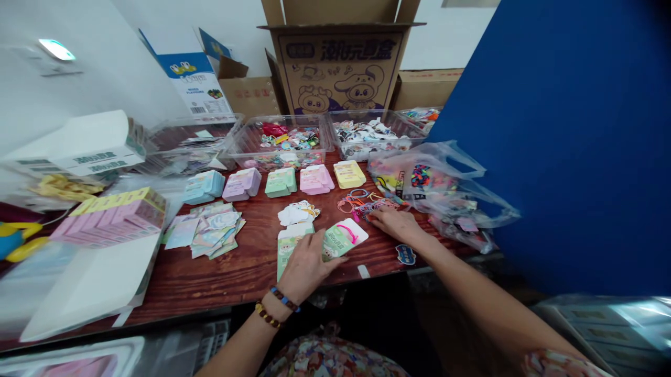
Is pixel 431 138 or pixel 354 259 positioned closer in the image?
pixel 354 259

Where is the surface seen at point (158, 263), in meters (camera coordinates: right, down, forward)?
(-0.401, 0.233, 0.380)

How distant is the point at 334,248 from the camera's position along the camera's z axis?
31.7 centimetres

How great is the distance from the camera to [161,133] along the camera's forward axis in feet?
2.272

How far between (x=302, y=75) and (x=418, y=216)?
0.920 m

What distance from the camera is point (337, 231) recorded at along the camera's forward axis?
1.067 ft

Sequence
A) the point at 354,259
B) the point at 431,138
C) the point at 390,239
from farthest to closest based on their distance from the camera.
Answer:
the point at 431,138
the point at 390,239
the point at 354,259

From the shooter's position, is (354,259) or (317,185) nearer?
(354,259)

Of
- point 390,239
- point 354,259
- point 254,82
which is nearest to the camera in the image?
point 354,259

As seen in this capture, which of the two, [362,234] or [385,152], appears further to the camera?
[385,152]

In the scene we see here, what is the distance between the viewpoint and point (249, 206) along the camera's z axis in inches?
19.56

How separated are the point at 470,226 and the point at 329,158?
53.9 cm

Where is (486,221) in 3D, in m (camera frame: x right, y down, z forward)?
(0.354, 0.101, 0.371)

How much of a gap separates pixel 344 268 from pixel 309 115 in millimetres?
963

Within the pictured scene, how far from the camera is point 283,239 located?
393 millimetres

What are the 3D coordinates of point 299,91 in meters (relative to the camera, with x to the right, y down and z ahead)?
(-0.153, -0.636, 0.808)

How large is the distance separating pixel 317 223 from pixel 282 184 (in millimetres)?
192

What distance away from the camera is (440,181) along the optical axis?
48.8 cm

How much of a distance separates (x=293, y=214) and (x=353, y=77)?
85.3 centimetres

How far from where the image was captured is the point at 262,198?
0.528 meters

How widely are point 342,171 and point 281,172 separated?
209 mm

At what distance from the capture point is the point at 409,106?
36.85 inches

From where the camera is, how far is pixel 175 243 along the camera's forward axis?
40.8 centimetres
